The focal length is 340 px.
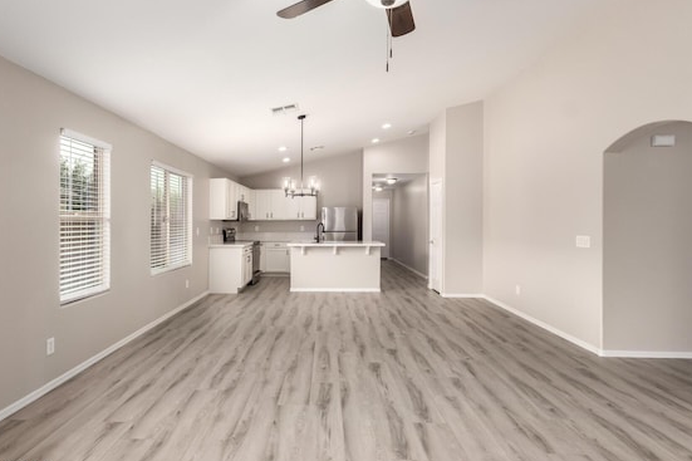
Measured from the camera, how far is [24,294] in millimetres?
2578

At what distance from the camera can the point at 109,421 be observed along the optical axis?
233 cm

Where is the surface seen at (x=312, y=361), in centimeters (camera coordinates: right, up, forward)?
(-31, -125, 326)

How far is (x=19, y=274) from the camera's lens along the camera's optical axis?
8.31ft

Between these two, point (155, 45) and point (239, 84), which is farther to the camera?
point (239, 84)

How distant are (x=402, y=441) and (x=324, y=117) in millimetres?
4267

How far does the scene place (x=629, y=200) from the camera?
10.4ft

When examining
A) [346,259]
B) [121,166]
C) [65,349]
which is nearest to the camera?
[65,349]

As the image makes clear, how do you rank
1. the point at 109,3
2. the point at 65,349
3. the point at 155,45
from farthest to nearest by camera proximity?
the point at 65,349
the point at 155,45
the point at 109,3

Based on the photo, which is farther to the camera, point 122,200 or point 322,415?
point 122,200

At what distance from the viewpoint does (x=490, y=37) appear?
3.43 m

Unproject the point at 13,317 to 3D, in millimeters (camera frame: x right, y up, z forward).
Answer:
(-2295, -598, 2488)

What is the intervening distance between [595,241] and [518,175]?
1.69 metres

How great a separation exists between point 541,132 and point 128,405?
5.06 metres

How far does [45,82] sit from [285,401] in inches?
120

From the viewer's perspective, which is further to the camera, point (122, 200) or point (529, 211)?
point (529, 211)

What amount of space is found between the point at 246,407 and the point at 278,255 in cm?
617

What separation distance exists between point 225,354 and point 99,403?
3.46 feet

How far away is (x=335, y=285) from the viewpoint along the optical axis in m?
6.54

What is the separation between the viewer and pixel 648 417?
2186mm

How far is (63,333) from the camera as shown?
296 cm

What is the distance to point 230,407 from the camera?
2456 millimetres

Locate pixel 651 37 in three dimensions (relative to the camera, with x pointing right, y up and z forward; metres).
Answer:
(2.61, 1.65, 2.69)
